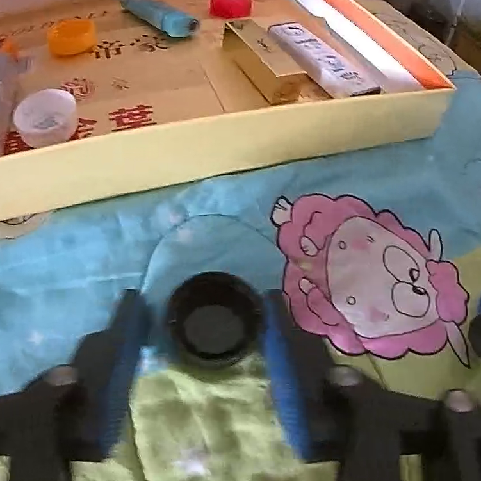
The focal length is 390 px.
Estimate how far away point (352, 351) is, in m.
0.118
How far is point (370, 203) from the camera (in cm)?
15.6
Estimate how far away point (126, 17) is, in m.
0.257
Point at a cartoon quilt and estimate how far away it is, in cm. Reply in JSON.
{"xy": [56, 284], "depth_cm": 12.9}
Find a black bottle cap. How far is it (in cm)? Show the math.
Location: (214, 329)
Opposite edges: (208, 272), (222, 367)
Apparent size = √((222 − 208)² + (367 − 272)²) = 96 px
Real size ≈ 3.0 cm
Depth = focal length × real size ÷ apparent size = 390 × 3.0 ÷ 96 = 12.2 cm
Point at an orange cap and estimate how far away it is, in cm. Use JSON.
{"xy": [70, 36], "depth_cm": 21.4}
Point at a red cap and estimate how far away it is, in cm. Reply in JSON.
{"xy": [230, 4], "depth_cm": 25.1}
